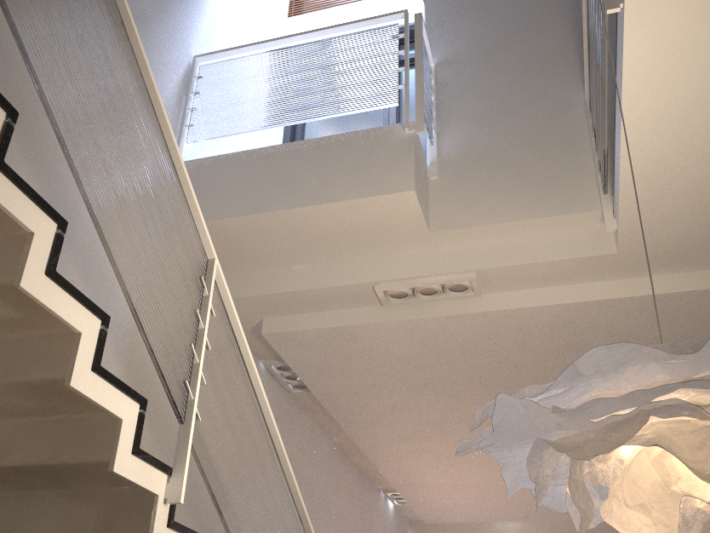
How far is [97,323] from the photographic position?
2335 mm

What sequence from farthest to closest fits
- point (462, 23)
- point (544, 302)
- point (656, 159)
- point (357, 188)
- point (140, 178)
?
point (462, 23) > point (544, 302) > point (357, 188) > point (656, 159) > point (140, 178)

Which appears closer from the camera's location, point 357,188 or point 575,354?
point 357,188

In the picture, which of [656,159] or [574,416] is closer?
[574,416]

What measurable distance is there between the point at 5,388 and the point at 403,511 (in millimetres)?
8253

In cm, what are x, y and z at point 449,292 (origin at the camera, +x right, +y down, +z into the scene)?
(60, 17, 482)

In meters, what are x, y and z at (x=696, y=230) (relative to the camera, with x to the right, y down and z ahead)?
(1.88, -0.20, 4.21)

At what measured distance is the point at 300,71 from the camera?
16.4ft

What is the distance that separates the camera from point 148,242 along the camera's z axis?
8.53 ft

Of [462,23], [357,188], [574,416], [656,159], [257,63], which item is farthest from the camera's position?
[462,23]

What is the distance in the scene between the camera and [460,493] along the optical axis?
856 centimetres

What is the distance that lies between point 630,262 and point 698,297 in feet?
1.60

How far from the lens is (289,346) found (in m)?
5.36

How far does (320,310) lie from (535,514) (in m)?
5.54

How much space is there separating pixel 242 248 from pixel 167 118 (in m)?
2.09

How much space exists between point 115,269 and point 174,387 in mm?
507

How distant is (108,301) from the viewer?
3.98 metres

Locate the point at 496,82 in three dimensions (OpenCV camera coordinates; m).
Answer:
(0.95, -1.23, 5.13)

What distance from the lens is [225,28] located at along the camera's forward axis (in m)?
6.05

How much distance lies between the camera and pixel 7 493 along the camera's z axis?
9.15ft

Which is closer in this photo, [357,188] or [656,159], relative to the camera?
[656,159]

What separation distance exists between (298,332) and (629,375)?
136 inches

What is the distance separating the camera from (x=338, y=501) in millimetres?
7394
